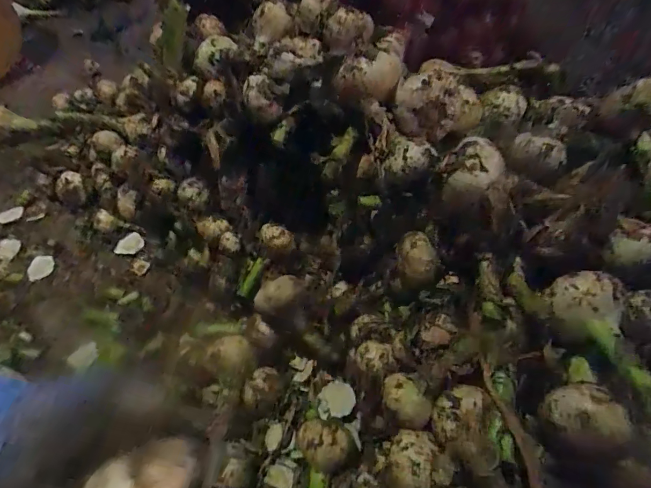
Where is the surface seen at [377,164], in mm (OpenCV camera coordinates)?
(47, -72, 369)

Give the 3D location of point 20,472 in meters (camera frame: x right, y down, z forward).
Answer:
(-0.170, 0.127, 0.225)

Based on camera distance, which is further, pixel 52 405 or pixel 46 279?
pixel 46 279

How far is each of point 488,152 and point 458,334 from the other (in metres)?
0.157

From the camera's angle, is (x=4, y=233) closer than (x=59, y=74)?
Yes

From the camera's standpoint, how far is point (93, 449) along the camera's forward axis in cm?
23.9

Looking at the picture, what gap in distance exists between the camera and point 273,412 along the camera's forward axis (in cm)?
45.8

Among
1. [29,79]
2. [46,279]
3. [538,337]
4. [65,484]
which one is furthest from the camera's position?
[29,79]

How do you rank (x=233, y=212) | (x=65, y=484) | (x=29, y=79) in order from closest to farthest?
(x=65, y=484) → (x=233, y=212) → (x=29, y=79)

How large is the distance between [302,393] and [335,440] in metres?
0.095

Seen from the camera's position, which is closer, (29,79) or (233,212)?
(233,212)

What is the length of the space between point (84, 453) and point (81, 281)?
426 mm

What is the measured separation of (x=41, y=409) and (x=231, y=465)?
203mm

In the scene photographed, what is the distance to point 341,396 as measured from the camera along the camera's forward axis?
456 millimetres

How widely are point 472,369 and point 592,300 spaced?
0.107 m

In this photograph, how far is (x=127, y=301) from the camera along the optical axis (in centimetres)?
56.3

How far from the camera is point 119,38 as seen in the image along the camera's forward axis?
1.253 m

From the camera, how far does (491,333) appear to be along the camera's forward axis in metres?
0.338

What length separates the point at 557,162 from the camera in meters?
0.350

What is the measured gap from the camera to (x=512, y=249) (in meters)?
0.348

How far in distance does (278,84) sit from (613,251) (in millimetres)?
341

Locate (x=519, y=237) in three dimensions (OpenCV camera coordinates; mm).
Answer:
(163, -6, 340)

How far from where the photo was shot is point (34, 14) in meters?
1.254
